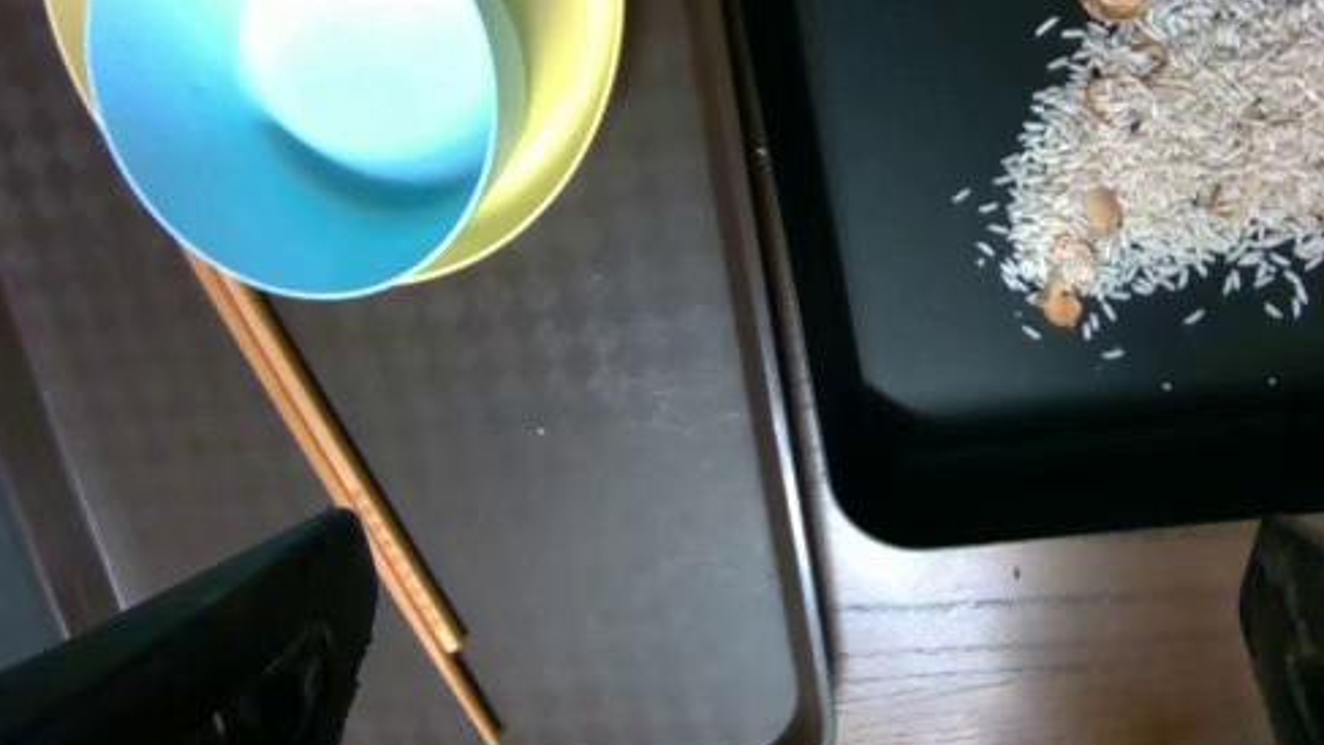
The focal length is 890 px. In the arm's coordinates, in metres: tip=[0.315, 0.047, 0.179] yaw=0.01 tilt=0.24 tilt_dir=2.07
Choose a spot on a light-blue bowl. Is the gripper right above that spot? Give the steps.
Light-blue bowl: at (289, 44)
Spot straight below the gripper: (868, 249)
Gap right in the image: about -0.185 m
Gap up in the image: about 0.063 m
Image right, in the arm's axes = (cos(yaw), sin(yaw)) = (cos(0.01), sin(0.01)) = (1.000, 0.010)
Image up, in the arm's axes = (-sin(yaw), cos(yaw)) = (-0.010, 1.000)
Move = gap right * image right + gap up * image up = -0.185 * (1.000, 0.010) + 0.063 * (-0.010, 1.000) = (-0.186, 0.061) m
New position = tip + move = (0.315, 0.047) + (-0.186, 0.061) = (0.129, 0.108) m
Distance to move = sqrt((-0.186)^2 + 0.061^2) = 0.196 m
Lined up (within 0.02 m)? 0.196 >= 0.02, so no
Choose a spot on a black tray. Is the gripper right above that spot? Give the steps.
Black tray: at (1001, 436)
Spot straight below the gripper: (868, 249)
Gap right in the image: about 0.045 m
Gap up in the image: about -0.061 m
Image right, in the arm's axes = (cos(yaw), sin(yaw)) = (cos(0.01), sin(0.01)) = (1.000, 0.010)
Image up, in the arm's axes = (-sin(yaw), cos(yaw)) = (-0.010, 1.000)
Move = gap right * image right + gap up * image up = 0.045 * (1.000, 0.010) + (-0.061) * (-0.010, 1.000) = (0.046, -0.061) m
New position = tip + move = (0.315, 0.047) + (0.046, -0.061) = (0.361, -0.014) m
Distance to move = sqrt(0.046^2 + (-0.061)^2) = 0.076 m
Lined up (within 0.02 m)? 0.076 >= 0.02, so no
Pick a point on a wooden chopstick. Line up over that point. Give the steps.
Wooden chopstick: at (256, 335)
Spot straight below the gripper: (868, 249)
Gap right in the image: about -0.214 m
Gap up in the image: about -0.037 m
Image right, in the arm's axes = (cos(yaw), sin(yaw)) = (cos(0.01), sin(0.01)) = (1.000, 0.010)
Image up, in the arm's axes = (-sin(yaw), cos(yaw)) = (-0.010, 1.000)
Move = gap right * image right + gap up * image up = -0.214 * (1.000, 0.010) + (-0.037) * (-0.010, 1.000) = (-0.214, -0.039) m
New position = tip + move = (0.315, 0.047) + (-0.214, -0.039) = (0.101, 0.008) m
Distance to move = sqrt((-0.214)^2 + (-0.039)^2) = 0.218 m
Already lined up (within 0.02 m)? 0.218 >= 0.02, so no
